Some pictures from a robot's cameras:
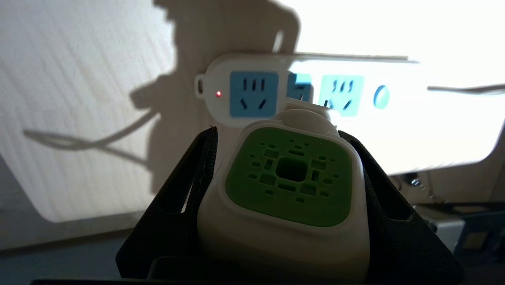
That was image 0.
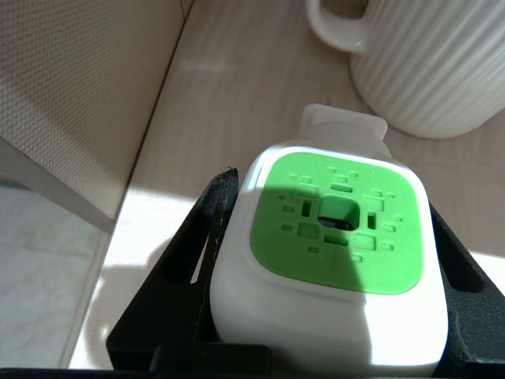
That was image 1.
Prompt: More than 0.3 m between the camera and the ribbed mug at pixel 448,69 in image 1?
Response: Nope

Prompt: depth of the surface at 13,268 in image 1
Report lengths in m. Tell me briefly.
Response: The camera is 0.914 m from the surface at 13,268 in image 1.

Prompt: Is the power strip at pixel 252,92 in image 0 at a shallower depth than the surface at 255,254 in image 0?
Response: Nope

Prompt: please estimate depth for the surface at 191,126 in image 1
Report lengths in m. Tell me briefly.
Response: The depth is 0.191 m.

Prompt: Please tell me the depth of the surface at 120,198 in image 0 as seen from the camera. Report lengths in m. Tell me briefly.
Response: Depth: 0.272 m.

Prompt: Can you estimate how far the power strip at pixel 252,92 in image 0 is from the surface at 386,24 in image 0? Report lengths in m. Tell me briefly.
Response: The distance is about 0.136 m.

